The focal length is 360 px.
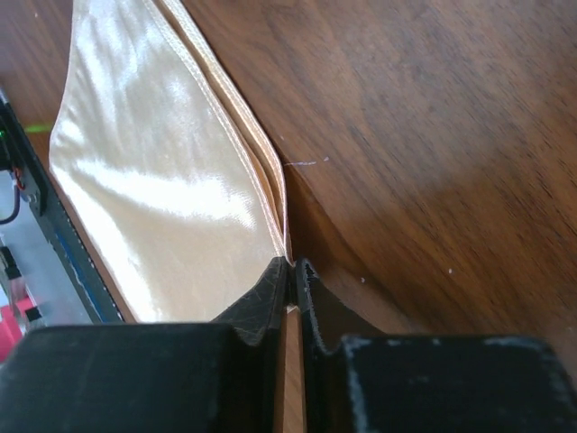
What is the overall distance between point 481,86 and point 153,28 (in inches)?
6.77

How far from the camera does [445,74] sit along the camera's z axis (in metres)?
0.104

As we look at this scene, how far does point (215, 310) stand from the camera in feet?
0.769

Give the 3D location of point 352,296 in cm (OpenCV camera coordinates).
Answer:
(2.5, 3.2, 15.6)

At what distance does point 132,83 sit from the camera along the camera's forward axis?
22.3cm

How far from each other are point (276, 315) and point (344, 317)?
0.016m

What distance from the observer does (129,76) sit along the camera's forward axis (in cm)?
22.3

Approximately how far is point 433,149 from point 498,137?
19 mm

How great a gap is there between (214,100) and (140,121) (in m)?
0.087

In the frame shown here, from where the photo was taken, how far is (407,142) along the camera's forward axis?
0.118 metres

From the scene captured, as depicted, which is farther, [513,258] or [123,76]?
[123,76]

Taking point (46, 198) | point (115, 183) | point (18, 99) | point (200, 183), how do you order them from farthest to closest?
point (46, 198), point (18, 99), point (115, 183), point (200, 183)

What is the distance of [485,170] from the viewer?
4.11 inches

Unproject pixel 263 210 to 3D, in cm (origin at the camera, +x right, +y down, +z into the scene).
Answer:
(-1.5, -0.6, 17.2)

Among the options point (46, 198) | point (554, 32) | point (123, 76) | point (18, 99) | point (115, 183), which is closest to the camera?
point (554, 32)

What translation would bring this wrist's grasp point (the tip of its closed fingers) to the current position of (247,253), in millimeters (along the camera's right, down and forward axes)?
(-25, -1, 43)

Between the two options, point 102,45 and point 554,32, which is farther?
point 102,45

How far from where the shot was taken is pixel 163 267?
0.888 ft

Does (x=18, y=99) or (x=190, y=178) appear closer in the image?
(x=190, y=178)

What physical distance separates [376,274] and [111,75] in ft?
0.721

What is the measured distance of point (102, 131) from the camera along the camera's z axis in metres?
0.274

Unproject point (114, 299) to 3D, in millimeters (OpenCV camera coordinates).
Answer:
(-209, 89, 405)

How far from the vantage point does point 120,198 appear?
0.288 metres

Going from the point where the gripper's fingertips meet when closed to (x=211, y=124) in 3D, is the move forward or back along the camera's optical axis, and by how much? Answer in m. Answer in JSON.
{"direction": "forward", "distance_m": 0.032}

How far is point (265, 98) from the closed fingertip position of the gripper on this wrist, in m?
0.073

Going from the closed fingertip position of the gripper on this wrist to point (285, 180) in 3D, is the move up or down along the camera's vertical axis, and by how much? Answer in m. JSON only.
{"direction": "up", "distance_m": 0.037}
